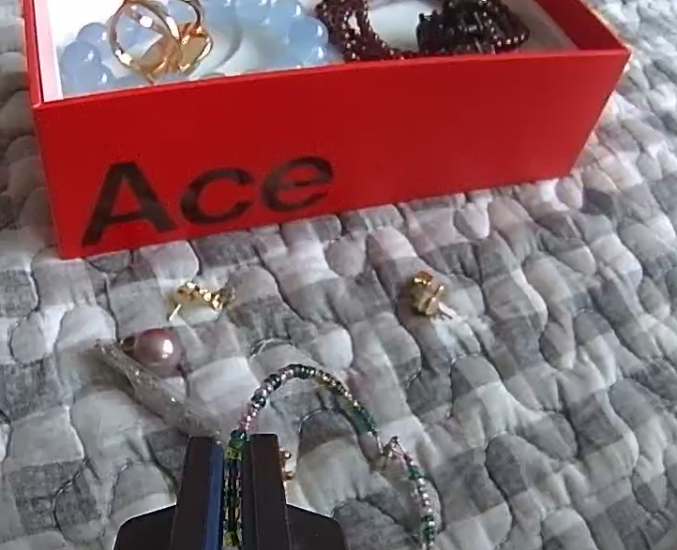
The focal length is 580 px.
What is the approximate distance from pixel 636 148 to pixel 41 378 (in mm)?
241

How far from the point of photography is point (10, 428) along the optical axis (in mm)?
152

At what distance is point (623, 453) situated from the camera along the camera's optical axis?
18.1cm

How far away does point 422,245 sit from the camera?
0.216 meters

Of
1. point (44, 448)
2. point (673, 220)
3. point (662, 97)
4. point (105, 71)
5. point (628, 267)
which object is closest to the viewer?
point (44, 448)

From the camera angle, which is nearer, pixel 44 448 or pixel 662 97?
pixel 44 448

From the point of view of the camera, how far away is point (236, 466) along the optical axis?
0.119 metres

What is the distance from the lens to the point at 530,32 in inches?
9.20

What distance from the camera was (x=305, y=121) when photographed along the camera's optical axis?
17.9cm

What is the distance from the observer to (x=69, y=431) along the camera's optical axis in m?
0.155

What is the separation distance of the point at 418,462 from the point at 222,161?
0.093 meters

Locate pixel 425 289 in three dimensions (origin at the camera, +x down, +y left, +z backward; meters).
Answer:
(0.004, -0.026, -0.202)

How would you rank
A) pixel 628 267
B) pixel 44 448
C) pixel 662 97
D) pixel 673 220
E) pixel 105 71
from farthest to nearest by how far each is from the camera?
pixel 662 97, pixel 673 220, pixel 628 267, pixel 105 71, pixel 44 448

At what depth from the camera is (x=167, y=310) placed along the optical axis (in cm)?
18.4

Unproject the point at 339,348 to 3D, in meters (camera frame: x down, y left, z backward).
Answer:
(0.020, -0.001, -0.187)

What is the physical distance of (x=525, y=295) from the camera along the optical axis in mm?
210

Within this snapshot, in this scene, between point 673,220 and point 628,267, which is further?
point 673,220

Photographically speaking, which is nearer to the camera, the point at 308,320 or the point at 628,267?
the point at 308,320

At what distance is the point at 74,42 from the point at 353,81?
0.265 feet

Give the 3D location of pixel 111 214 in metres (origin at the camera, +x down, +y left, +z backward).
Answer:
(-0.017, 0.061, -0.180)

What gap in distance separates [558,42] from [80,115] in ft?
0.543

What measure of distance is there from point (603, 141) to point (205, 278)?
0.569 feet
